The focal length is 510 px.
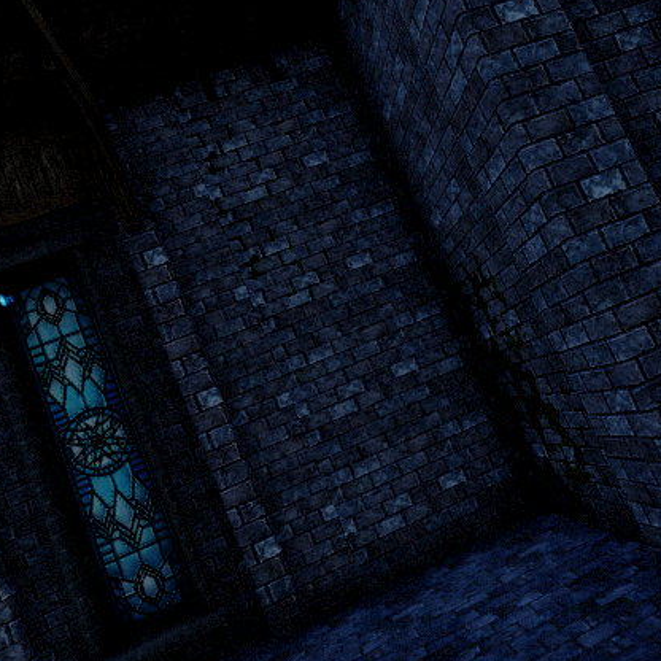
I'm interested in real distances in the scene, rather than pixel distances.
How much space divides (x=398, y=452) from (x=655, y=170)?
4117 mm

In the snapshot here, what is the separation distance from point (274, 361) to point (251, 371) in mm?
304

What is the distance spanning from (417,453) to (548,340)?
241 cm

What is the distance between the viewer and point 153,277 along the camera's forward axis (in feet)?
21.7

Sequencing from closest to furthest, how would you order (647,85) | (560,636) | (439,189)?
(560,636) < (647,85) < (439,189)

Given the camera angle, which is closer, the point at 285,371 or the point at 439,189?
the point at 439,189

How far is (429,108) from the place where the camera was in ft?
17.9

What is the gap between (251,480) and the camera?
6.21 meters

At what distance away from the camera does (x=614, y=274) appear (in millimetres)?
3478

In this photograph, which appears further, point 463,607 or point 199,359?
point 199,359

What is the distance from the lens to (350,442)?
6401 mm

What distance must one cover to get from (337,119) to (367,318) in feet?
9.38

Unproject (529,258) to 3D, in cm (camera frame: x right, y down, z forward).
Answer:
(162, -58, 405)

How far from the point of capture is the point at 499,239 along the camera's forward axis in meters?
5.01

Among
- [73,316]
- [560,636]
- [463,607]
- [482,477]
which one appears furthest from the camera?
[73,316]

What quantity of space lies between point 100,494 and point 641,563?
19.9 ft

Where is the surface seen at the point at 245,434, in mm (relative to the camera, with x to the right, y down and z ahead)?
(-1046, 1310, 6368)

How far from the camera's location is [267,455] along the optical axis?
20.8 ft

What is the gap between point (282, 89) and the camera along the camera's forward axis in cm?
728

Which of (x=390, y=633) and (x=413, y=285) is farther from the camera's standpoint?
(x=413, y=285)

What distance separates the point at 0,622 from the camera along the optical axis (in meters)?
5.80

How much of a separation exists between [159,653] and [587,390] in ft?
18.2

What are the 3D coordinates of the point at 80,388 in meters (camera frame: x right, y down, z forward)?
(-3.25, 0.77, 6.82)
